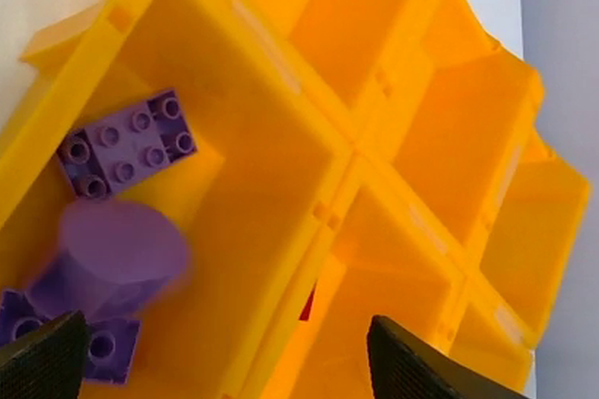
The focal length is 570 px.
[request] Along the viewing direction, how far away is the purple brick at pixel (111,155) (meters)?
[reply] 0.236 m.
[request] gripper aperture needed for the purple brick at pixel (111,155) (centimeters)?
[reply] 2.9 cm.
